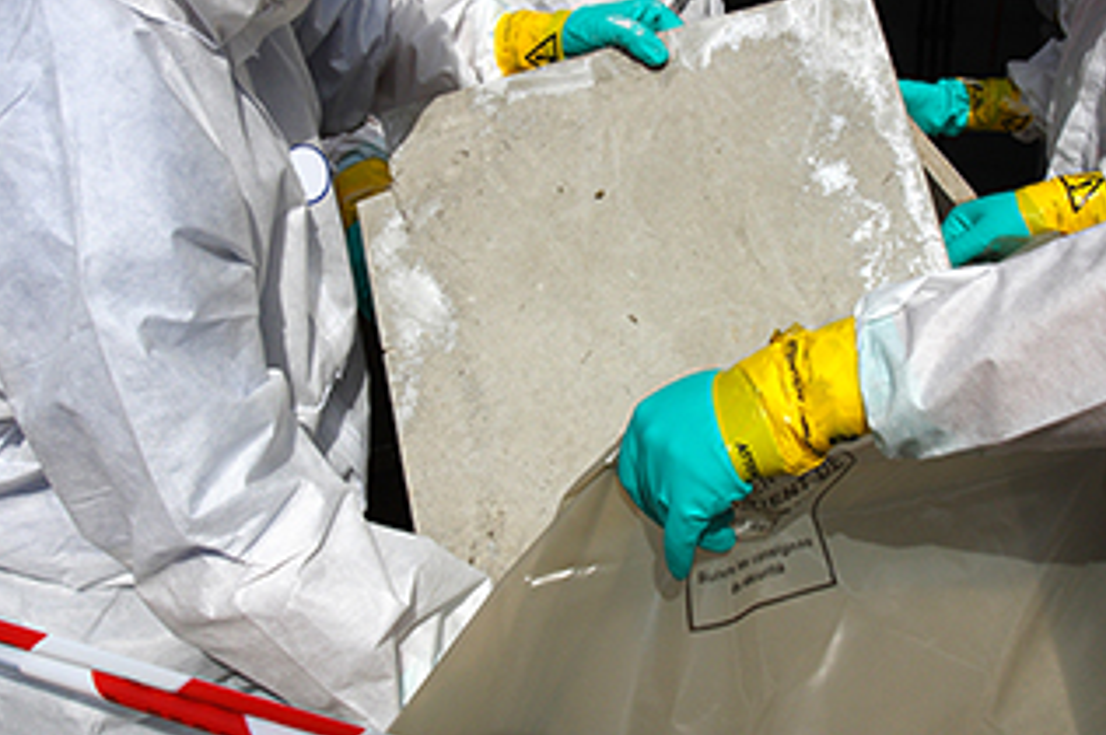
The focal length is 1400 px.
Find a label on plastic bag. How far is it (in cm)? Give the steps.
Pixel: (768, 551)
Edges: (698, 628), (852, 456)
Size in the image = sqrt((852 - 698)**2 + (628 - 456)**2) = 231 px
True size ~ 14.9 cm
Depth = focal length * true size / size in the image = 1400 * 14.9 / 231 = 90.3 cm
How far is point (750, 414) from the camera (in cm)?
84.9
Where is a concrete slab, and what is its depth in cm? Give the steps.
Pixel: (628, 243)
Edges: (397, 418), (887, 54)
Size in the image = sqrt((887 - 397)**2 + (418 - 54)**2) = 610 px
True size ~ 46.6 cm
Depth = focal length * true size / size in the image = 1400 * 46.6 / 610 = 107.0 cm
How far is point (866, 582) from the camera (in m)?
0.909
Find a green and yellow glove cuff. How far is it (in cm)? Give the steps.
Pixel: (789, 400)
Edges: (733, 460), (855, 337)
Size in the image = sqrt((855 - 733)**2 + (460 - 337)**2) = 173 px
True size ~ 10.5 cm
Depth = focal length * true size / size in the image = 1400 * 10.5 / 173 = 85.0 cm
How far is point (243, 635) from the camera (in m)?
0.866
